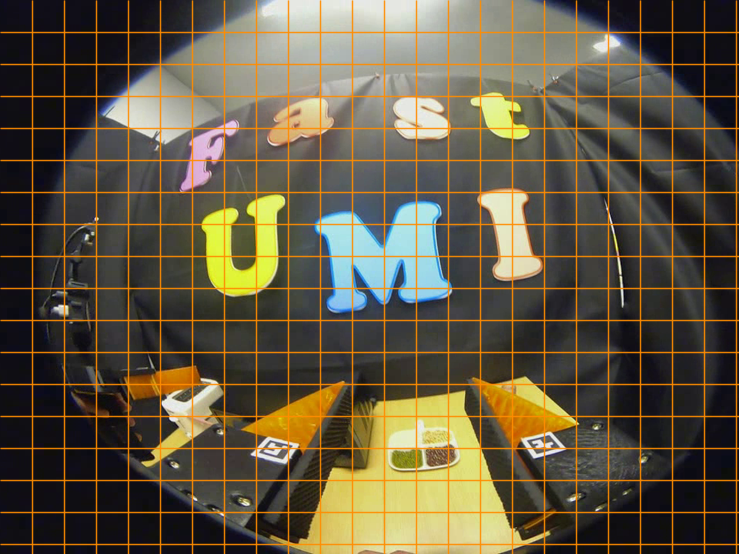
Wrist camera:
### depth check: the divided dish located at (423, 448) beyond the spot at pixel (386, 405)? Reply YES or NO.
NO

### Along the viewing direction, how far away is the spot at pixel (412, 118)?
Roughly 25 inches

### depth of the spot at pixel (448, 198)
Roughly 24 inches

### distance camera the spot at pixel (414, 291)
Roughly 25 inches

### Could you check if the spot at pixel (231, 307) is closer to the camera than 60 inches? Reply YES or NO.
YES

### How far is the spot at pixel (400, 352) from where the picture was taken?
Roughly 26 inches

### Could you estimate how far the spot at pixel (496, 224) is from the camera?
Roughly 23 inches

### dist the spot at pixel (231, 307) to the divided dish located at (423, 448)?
Roughly 27 inches

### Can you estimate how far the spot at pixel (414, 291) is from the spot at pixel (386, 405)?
Roughly 16 inches

